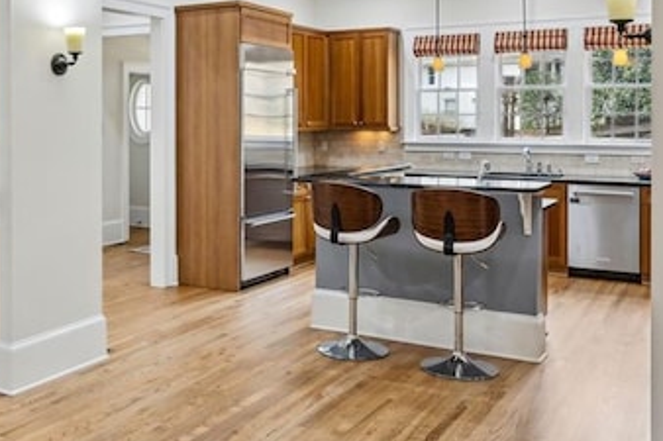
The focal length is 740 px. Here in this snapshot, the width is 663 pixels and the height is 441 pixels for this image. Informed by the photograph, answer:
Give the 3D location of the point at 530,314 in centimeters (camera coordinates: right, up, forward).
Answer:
(123, -57, 479)

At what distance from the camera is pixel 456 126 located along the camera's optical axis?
8.21 meters

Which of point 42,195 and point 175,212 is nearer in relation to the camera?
point 42,195

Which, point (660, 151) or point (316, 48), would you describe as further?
point (316, 48)

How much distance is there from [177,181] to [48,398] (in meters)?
2.97

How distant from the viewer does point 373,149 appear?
8.56m

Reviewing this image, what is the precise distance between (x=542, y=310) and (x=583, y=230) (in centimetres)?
256

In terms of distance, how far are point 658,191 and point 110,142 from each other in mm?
7595

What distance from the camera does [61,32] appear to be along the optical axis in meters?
4.17

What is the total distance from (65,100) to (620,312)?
4.38 m

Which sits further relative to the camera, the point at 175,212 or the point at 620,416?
the point at 175,212

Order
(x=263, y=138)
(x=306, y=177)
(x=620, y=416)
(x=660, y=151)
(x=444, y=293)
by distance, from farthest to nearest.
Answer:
(x=306, y=177), (x=263, y=138), (x=444, y=293), (x=620, y=416), (x=660, y=151)

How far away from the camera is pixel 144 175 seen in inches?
382

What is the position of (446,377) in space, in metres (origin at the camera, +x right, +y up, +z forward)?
(0.65, -0.89, 4.43)

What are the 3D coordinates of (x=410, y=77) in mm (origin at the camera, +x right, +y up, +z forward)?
(883, 1613, 8303)

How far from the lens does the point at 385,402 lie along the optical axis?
4.04m

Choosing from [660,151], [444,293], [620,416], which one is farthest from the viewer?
[444,293]

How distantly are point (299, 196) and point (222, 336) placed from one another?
8.66 ft

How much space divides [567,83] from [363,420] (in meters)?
5.05

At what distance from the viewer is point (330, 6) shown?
855 centimetres

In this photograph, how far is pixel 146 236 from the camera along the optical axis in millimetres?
9417

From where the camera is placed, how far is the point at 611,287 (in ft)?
22.5

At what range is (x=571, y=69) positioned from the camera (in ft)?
25.0
